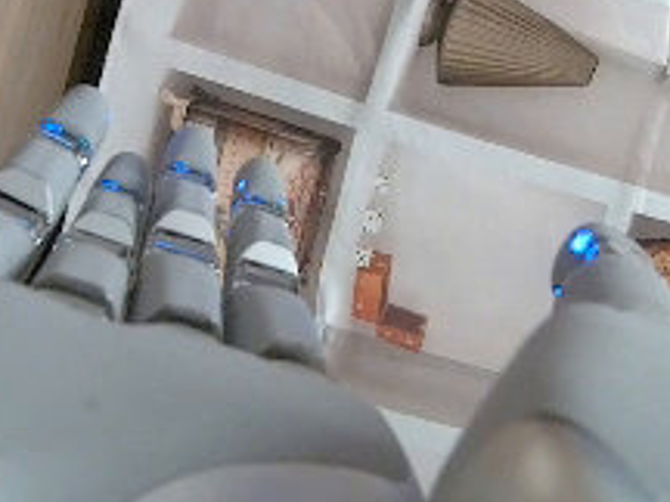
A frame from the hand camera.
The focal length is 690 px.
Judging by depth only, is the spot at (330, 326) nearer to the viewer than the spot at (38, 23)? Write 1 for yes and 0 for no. 0
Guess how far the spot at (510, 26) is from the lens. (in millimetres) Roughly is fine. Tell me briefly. 483 millimeters or so.
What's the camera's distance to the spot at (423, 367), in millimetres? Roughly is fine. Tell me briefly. Approximately 497 millimeters.
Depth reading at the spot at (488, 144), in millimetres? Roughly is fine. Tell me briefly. It's roughly 501 millimeters from the lens.
